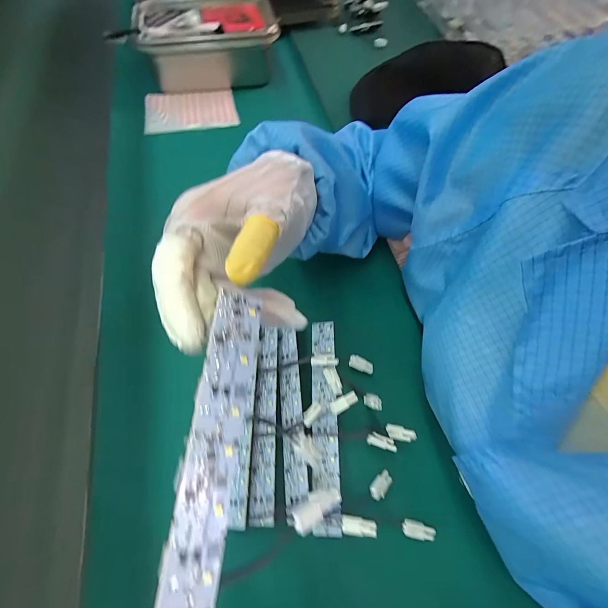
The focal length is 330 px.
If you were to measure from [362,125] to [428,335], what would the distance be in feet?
0.832

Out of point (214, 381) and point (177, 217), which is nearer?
point (214, 381)

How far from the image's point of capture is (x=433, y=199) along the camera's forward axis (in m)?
0.292

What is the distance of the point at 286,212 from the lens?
18.1cm

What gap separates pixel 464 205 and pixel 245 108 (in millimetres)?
517

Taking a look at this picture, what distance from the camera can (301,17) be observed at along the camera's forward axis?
2.253 ft

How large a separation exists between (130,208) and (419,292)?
71.8cm

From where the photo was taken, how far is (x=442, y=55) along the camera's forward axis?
1.719 ft

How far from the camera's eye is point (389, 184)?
340mm

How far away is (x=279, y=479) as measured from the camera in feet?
0.953

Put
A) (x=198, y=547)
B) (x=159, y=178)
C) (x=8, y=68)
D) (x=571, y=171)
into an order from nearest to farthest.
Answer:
(x=198, y=547) → (x=571, y=171) → (x=159, y=178) → (x=8, y=68)

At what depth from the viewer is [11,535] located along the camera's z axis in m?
0.402

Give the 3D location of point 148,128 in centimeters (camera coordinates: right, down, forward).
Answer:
(-25.5, -28.7, 53.3)

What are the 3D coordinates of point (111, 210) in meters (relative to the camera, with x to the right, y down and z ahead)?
(-0.457, -0.222, 0.776)

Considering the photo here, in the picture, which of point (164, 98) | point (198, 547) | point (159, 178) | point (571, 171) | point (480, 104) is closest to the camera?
point (198, 547)

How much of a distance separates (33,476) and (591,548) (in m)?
0.585

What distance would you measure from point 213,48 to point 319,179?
1.498ft

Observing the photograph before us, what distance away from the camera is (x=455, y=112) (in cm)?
25.3

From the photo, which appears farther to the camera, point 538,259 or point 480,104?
point 480,104

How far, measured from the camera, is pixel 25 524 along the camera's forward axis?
16.22 inches

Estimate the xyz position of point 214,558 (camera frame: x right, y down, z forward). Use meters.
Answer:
(-0.037, 0.106, 0.138)

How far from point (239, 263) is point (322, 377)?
0.206 m

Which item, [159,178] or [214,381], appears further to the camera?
[159,178]
